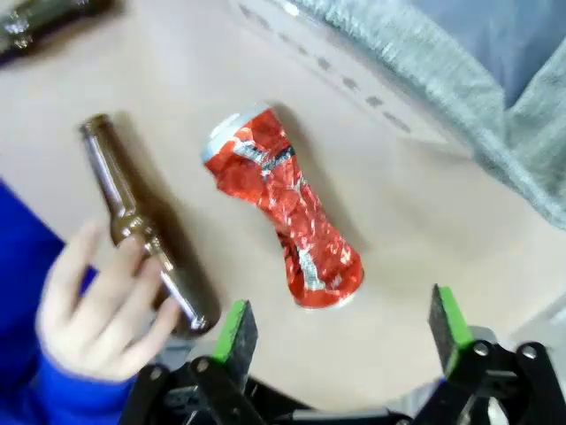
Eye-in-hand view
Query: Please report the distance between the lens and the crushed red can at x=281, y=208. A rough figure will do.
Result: 17 cm
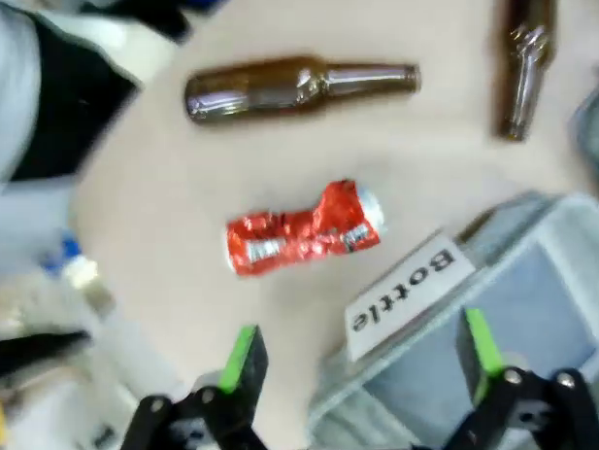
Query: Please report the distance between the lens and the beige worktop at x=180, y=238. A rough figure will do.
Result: 35 cm
